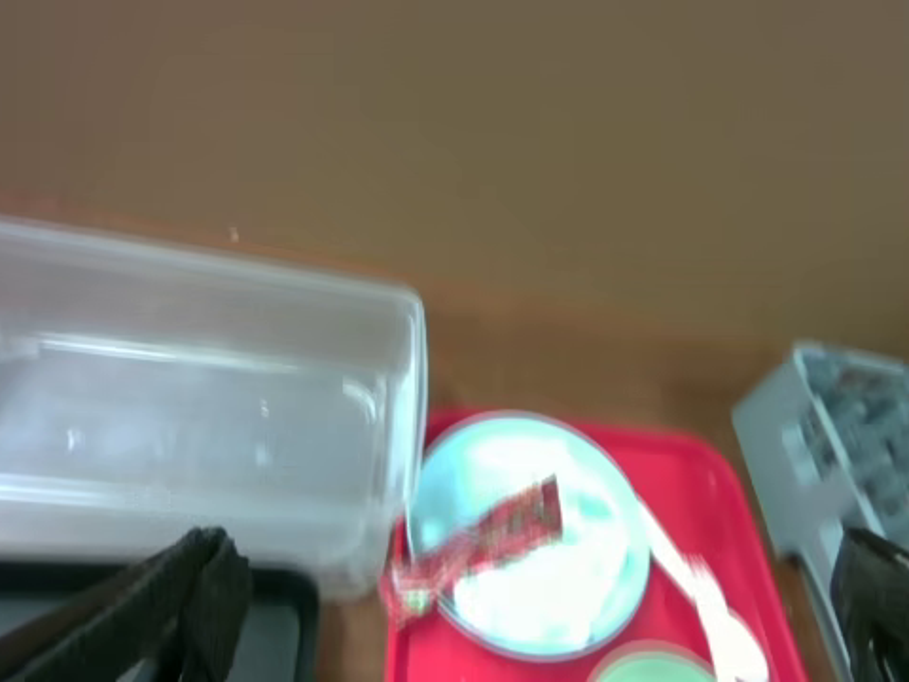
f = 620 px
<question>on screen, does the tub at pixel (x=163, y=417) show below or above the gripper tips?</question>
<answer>The tub at pixel (x=163, y=417) appears above the gripper tips in the shot.</answer>
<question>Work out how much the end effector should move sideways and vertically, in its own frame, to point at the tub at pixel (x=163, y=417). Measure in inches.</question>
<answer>It's 11 inches left and 7 inches down.</answer>
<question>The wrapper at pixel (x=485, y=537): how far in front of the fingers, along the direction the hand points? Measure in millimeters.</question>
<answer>About 235 millimeters along the axis.</answer>
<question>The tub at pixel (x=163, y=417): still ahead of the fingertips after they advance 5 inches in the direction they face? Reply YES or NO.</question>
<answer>YES</answer>
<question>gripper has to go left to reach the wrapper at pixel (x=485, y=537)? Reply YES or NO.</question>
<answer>YES</answer>
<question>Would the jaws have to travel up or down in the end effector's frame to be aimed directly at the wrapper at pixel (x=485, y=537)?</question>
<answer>The gripper should go down.</answer>
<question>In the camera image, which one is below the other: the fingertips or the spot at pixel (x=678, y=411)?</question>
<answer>In the camera image, the fingertips are below the spot at pixel (x=678, y=411).</answer>
